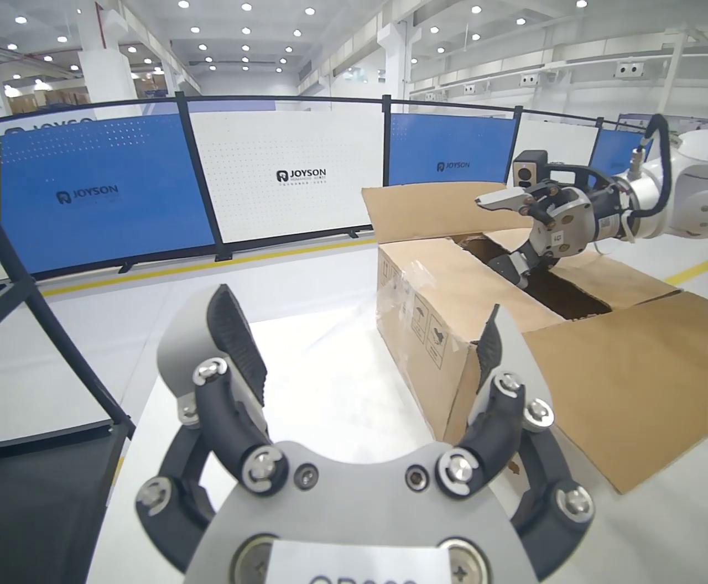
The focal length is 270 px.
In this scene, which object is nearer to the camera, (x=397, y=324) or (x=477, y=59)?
(x=397, y=324)

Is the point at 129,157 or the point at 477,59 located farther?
the point at 477,59

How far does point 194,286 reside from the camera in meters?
1.815

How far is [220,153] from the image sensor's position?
186.4cm

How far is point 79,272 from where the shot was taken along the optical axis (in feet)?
6.273

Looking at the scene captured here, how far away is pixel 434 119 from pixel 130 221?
2.581 m

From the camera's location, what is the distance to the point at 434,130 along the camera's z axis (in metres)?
2.332

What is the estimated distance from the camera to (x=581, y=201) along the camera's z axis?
0.839 ft

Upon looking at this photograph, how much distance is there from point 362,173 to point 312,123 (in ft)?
1.853

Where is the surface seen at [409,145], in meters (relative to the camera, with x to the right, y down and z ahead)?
(0.432, -1.314, 2.326)

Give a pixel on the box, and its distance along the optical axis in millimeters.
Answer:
(442,288), 291 millimeters

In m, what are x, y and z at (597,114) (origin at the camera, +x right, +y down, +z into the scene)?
(4.870, -3.691, 4.977)

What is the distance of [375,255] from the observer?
224.8 cm

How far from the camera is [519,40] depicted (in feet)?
16.913

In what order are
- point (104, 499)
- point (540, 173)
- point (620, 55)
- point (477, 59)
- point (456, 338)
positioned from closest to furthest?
1. point (456, 338)
2. point (540, 173)
3. point (104, 499)
4. point (620, 55)
5. point (477, 59)

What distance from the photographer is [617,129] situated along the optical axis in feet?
10.360

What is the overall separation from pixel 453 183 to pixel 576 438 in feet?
1.459

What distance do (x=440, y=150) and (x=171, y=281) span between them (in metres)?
2.534
